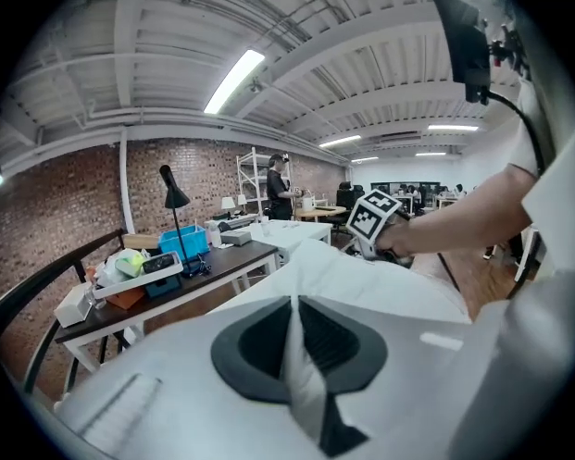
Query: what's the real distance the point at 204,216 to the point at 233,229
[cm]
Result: 84.7 centimeters.
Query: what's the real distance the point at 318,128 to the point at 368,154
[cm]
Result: 278.7 centimeters.
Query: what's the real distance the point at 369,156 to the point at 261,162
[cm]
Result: 465.9 centimeters.
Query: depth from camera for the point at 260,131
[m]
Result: 2.830 meters.
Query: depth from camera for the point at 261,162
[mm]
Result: 2915 millimeters.
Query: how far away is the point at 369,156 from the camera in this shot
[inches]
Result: 191.5 inches.
